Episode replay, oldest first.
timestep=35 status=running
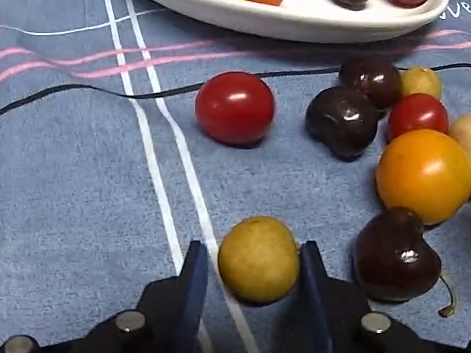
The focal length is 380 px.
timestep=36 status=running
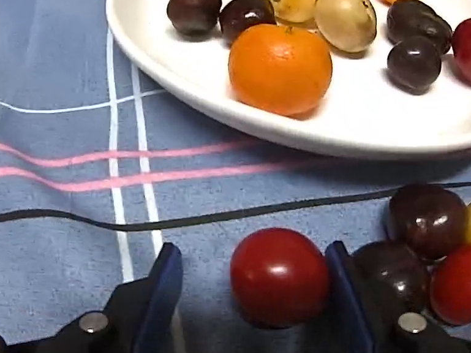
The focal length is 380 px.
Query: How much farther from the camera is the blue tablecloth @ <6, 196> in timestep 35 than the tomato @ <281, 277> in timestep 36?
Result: 0.030m
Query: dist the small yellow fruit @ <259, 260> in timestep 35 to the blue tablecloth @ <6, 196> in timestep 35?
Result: 0.106m
